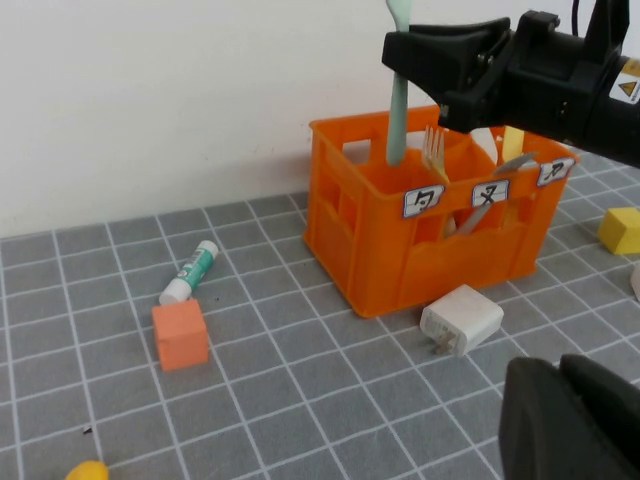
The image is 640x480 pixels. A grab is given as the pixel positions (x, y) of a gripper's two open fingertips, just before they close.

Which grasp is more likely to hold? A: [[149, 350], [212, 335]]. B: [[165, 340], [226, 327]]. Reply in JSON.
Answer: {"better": "A", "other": "finger_hits_object"}

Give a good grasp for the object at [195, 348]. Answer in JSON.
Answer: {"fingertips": [[143, 350], [217, 334]]}

